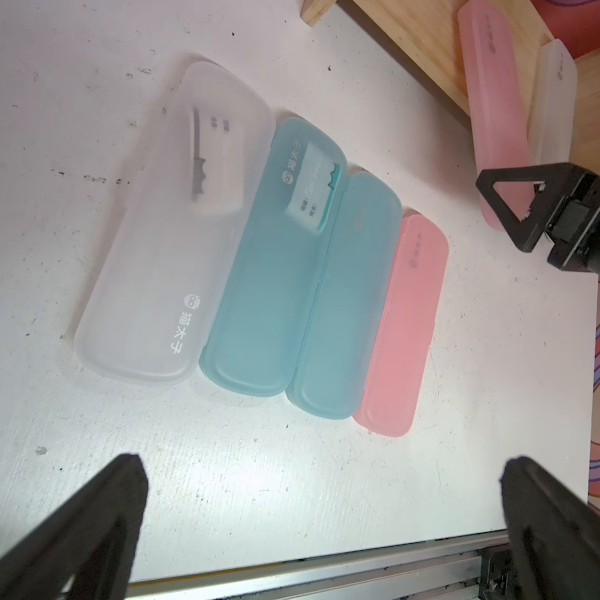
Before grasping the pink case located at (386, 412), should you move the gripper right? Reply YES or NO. YES
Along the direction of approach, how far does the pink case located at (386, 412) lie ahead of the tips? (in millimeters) 194
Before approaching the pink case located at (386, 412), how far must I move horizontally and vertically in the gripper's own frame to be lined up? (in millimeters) right 52 and down 183
